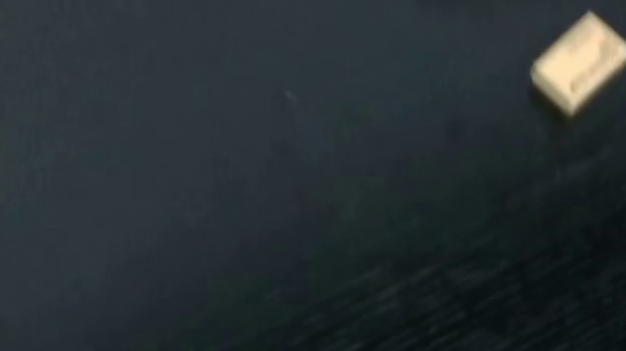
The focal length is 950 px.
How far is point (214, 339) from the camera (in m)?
0.372
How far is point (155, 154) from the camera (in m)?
0.395
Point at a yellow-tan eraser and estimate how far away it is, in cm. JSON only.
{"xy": [590, 54], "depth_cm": 39.8}
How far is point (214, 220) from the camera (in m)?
0.386
